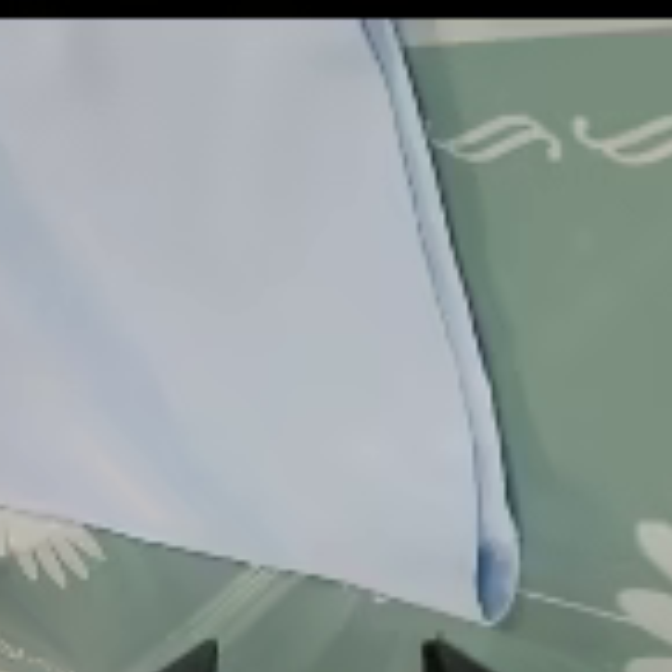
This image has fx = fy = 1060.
**Question:** Identify the one closer to the camera: pixel [614, 535] or pixel [224, 470].
A. pixel [224, 470]
B. pixel [614, 535]
**Answer:** B

**Question:** Tell me: pixel [25, 405] or pixel [285, 132], which is nearer the camera?
A. pixel [285, 132]
B. pixel [25, 405]
**Answer:** A

**Question:** What is the depth value of pixel [345, 553]?
A. 32 cm
B. 299 cm
C. 68 cm
D. 142 cm
**Answer:** A

**Question:** Which one is more in the foreground, pixel [396, 535] or pixel [118, 405]?
A. pixel [396, 535]
B. pixel [118, 405]
**Answer:** A

**Question:** Pixel [396, 535] is how far from pixel [614, 535]?
A. 24 cm
B. 13 cm
C. 7 cm
**Answer:** C

**Question:** What's the as-the-crow-flies distance from pixel [25, 405] to pixel [224, 470]?
A. 18 cm
B. 10 cm
**Answer:** B

